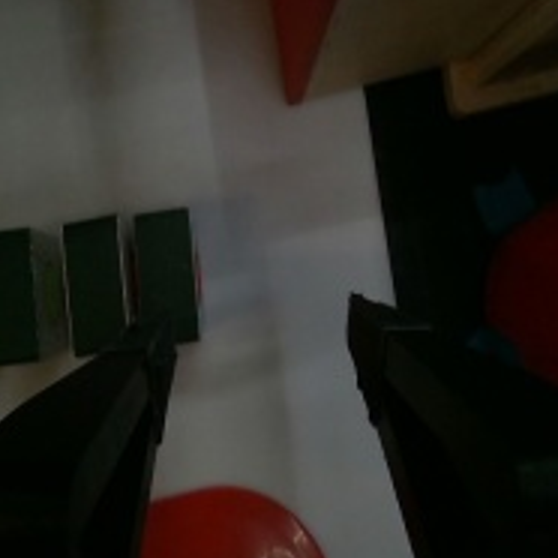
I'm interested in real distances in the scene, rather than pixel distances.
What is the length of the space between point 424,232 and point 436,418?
0.357ft

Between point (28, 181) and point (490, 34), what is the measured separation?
0.18 m

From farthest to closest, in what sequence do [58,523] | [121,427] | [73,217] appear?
[73,217], [121,427], [58,523]

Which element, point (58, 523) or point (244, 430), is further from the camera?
point (244, 430)

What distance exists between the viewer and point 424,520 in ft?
0.35

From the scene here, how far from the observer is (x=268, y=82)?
0.19 metres

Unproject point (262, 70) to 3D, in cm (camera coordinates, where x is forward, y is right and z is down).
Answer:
(18.9, -0.7, -6.3)

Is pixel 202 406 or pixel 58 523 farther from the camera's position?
pixel 202 406

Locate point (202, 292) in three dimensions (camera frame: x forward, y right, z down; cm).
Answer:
(18.5, -3.1, 0.4)

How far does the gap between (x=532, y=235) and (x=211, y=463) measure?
0.453ft

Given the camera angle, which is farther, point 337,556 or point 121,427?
point 337,556

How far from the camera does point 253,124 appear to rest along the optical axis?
18.9 centimetres

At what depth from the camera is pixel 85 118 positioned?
180 mm

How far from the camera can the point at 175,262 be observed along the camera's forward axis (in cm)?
15.4

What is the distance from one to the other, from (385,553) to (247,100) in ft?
0.48

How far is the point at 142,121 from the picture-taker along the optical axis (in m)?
0.18

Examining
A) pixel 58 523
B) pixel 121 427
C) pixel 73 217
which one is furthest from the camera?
pixel 73 217

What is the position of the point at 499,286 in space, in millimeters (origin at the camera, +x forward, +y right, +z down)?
(192, 87, 2)

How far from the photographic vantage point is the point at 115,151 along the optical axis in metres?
0.18

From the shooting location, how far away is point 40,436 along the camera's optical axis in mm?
77

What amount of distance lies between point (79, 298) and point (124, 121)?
0.06 metres

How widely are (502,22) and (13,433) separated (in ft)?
0.58

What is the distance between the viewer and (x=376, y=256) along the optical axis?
0.19m
